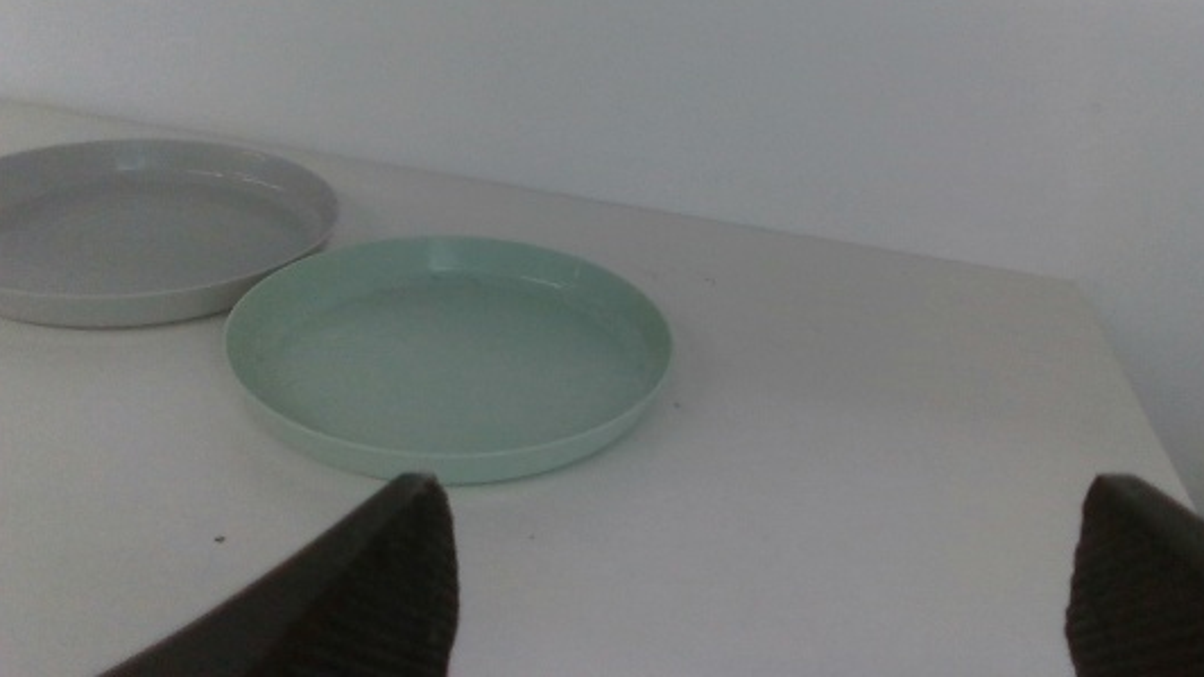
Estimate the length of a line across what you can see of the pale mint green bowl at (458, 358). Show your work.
True size ≈ 17.9 cm
Edges: (229, 361), (668, 361)
Size in the image = 668 - 229 = 439 px
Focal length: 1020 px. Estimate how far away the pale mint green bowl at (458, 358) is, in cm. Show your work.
Depth = focal length * true size / size in the image = 1020 * 17.9 / 439 = 41.6 cm
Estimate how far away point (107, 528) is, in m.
0.330
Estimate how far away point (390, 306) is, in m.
0.487
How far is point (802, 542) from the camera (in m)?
0.374
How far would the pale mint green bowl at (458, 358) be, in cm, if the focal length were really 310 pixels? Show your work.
Depth = focal length * true size / size in the image = 310 * 17.9 / 439 = 12.6 cm
